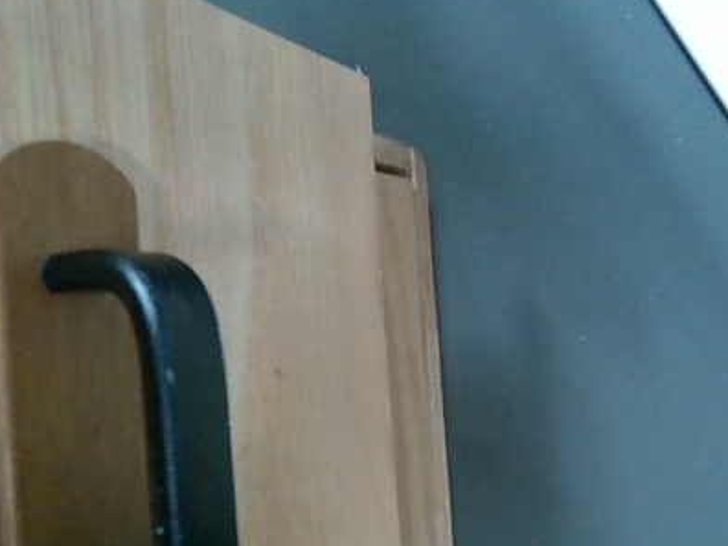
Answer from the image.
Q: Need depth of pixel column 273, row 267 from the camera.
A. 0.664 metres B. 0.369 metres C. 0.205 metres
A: C
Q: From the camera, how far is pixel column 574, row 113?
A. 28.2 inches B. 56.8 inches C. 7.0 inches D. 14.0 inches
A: D
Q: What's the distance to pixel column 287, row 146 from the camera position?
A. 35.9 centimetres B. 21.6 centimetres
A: B
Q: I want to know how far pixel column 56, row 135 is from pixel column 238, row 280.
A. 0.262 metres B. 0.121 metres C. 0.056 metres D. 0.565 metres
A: C
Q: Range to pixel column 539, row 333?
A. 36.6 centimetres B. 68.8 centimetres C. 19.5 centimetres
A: A
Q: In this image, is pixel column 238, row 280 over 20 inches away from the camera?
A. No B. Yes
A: A
